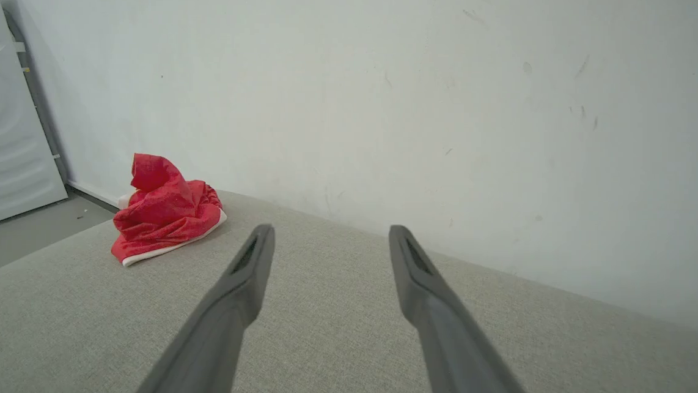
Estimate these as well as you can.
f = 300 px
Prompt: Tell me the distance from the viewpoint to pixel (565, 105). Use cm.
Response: 40.9 cm.

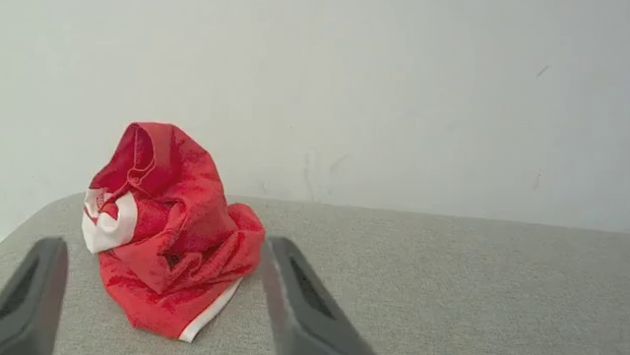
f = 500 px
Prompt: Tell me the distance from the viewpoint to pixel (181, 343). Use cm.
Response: 31.0 cm.

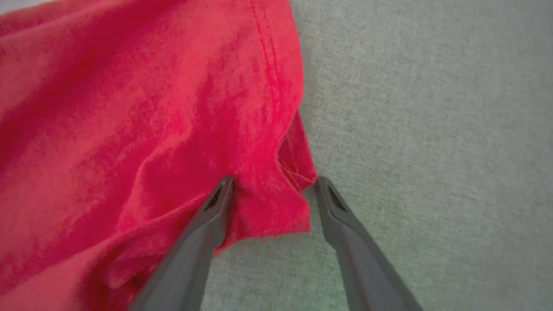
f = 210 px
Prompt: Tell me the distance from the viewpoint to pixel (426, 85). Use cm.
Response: 9.6 cm.

